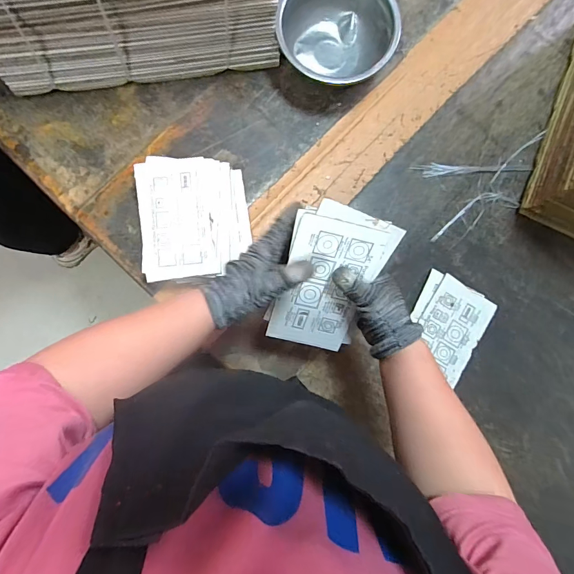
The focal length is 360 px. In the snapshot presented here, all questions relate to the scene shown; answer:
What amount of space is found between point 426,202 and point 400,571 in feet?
1.67

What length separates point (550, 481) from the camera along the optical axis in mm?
568

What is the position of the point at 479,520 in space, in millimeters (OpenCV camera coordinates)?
(144, 176, 282)

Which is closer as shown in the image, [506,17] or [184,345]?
[184,345]

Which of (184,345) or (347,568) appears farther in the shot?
(184,345)

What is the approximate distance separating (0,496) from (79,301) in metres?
1.23

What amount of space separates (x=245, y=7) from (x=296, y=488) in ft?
1.83

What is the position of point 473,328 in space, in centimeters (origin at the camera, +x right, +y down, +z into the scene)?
(27.8, 6.2, 56.1)

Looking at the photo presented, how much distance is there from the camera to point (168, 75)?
1.768ft

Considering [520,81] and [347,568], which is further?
[520,81]

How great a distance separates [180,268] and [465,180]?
468 mm

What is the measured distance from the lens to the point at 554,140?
1.932 feet

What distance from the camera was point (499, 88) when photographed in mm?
624

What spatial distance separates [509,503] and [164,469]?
0.30 m

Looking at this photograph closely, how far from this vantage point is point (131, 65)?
1.674 feet

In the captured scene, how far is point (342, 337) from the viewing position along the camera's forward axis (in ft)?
1.46

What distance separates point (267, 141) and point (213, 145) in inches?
3.30

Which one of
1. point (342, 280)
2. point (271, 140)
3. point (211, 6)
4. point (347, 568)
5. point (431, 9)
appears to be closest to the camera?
point (347, 568)

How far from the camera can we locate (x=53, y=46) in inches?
18.29

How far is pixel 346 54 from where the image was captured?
592mm

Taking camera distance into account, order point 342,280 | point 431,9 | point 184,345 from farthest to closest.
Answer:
point 431,9 → point 342,280 → point 184,345

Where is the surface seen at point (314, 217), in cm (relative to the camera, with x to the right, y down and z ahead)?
(2.6, -7.1, 36.2)

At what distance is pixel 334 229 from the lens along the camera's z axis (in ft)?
1.22
